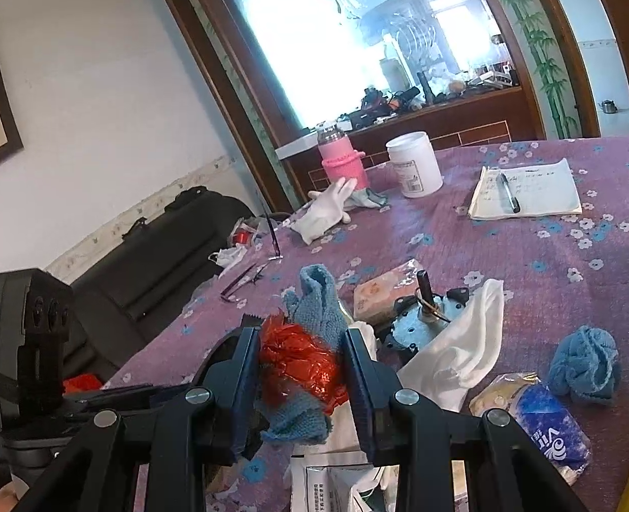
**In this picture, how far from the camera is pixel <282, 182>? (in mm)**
Roughly 1802 mm.

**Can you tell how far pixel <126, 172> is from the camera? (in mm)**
Roughly 1362 mm.

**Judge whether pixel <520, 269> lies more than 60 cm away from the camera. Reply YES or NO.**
NO.

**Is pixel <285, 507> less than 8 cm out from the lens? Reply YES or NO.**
NO.

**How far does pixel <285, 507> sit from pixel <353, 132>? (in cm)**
Roughly 131.6 cm.

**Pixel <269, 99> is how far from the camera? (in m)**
Roughly 1.541 m.

